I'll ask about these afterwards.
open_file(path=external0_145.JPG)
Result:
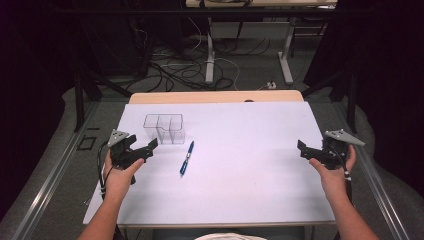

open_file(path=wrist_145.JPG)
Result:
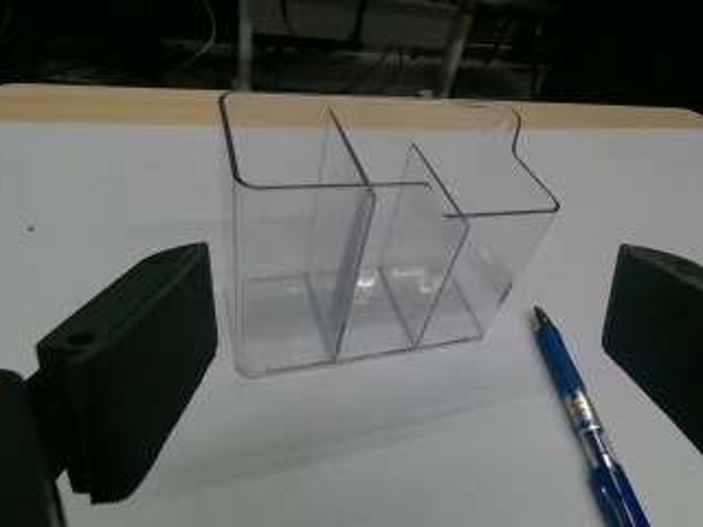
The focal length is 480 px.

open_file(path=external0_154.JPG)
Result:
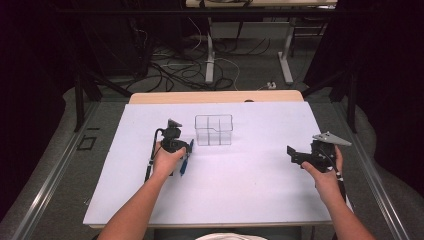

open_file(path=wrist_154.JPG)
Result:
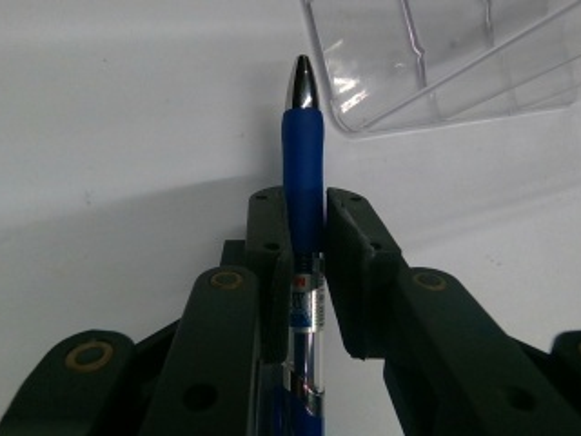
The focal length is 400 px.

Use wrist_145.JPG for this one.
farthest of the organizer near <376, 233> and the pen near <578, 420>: the pen
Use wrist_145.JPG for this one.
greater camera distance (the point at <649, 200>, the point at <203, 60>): the point at <203, 60>
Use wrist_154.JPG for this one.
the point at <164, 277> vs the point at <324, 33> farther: the point at <324, 33>
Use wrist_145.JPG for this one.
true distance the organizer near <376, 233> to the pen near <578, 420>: 13.3 cm
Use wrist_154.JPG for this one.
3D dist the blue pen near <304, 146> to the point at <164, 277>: 5.1 cm
